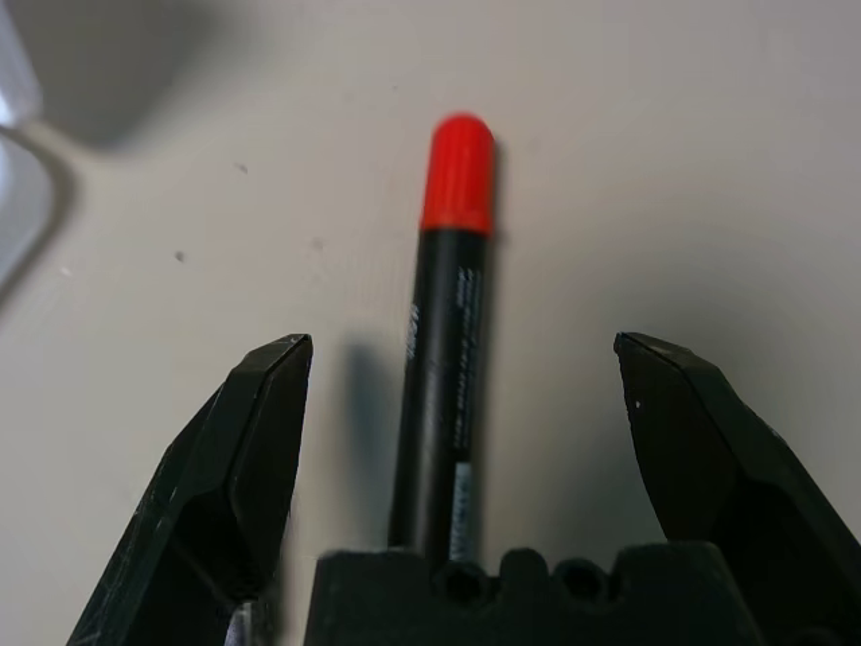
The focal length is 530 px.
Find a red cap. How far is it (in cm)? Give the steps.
Location: (459, 194)
Edge pixels: (428, 170), (492, 176)
Size in the image = sqrt((492 - 428)^2 + (176 - 170)^2) = 64 px
True size: about 1.6 cm
Distance = focal length * true size / size in the image = 530 * 1.6 / 64 = 13.2 cm
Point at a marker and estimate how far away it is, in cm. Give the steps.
Location: (435, 470)
Edge pixels: (408, 336), (478, 341)
Size in the image = sqrt((478 - 408)^2 + (341 - 336)^2) = 70 px
True size: about 1.6 cm
Distance = focal length * true size / size in the image = 530 * 1.6 / 70 = 12.1 cm
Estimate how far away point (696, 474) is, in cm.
8.7
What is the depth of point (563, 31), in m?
0.144
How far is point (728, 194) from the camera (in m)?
0.134
